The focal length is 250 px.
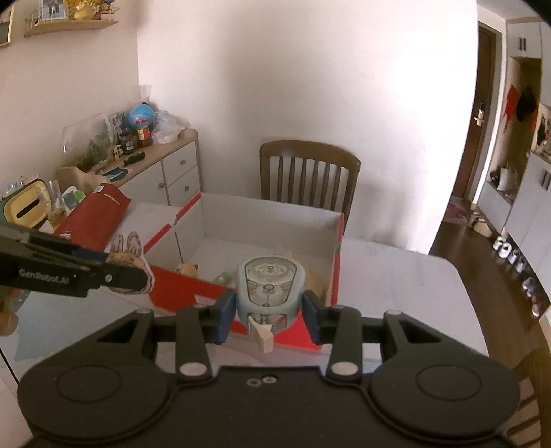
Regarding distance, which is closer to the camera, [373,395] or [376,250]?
[373,395]

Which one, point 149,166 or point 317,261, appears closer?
point 317,261

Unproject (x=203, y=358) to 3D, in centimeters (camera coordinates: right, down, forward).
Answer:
(-1.8, 3.3, 6.1)

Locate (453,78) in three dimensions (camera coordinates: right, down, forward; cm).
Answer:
(76.8, -65.8, 71.0)

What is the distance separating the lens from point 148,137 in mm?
1061

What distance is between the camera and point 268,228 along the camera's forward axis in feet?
1.591

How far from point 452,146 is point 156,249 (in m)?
1.194

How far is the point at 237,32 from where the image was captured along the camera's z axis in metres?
0.847

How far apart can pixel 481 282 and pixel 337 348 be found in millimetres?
2109

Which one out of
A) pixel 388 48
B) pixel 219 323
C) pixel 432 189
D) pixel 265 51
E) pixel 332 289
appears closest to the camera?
pixel 219 323

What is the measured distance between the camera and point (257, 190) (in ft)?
4.210

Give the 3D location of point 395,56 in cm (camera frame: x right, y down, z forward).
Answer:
(50.5, -71.7, 75.2)

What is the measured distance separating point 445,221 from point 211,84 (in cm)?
230.9

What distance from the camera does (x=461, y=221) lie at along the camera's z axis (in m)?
2.029

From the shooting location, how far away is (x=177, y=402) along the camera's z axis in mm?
44

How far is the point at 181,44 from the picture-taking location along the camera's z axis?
0.913 m

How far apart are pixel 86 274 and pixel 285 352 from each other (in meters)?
0.280

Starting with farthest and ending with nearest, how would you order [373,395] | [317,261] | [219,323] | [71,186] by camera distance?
1. [71,186]
2. [317,261]
3. [219,323]
4. [373,395]

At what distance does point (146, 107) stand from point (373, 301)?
1.269 m

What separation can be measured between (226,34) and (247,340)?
1159mm

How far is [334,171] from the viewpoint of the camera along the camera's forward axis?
109.2 cm

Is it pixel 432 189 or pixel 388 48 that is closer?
pixel 388 48

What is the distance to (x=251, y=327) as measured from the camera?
126 mm
